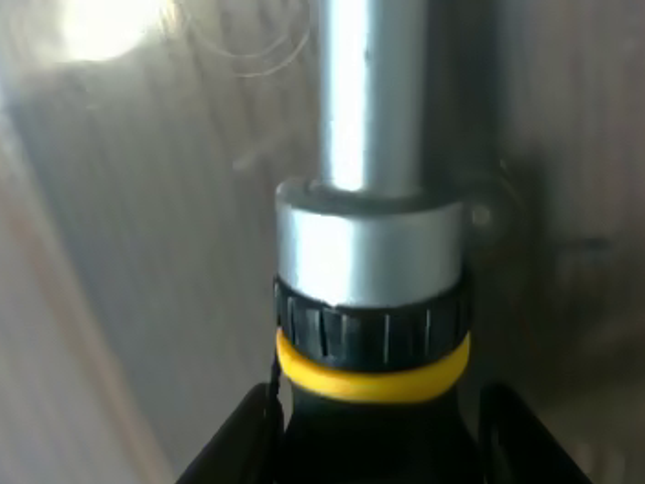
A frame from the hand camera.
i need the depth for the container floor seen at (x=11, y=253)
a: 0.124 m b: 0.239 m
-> a
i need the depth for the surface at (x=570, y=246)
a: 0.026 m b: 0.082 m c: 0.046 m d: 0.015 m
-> b
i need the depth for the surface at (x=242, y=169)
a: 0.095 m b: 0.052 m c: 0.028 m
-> a
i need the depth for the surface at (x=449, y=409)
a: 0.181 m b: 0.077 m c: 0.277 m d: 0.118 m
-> b
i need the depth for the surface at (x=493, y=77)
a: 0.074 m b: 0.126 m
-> a
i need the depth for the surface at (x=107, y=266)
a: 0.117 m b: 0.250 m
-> a
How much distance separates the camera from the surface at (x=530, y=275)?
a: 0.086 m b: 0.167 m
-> a
